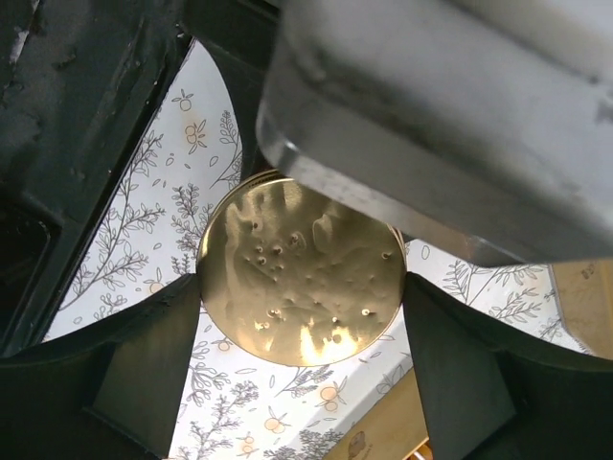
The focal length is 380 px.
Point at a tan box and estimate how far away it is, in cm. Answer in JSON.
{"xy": [390, 431], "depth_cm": 22.3}
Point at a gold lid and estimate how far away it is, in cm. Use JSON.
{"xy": [301, 273], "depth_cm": 14.4}
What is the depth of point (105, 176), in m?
0.206
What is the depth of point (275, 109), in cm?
3.7
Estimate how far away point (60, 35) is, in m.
0.181
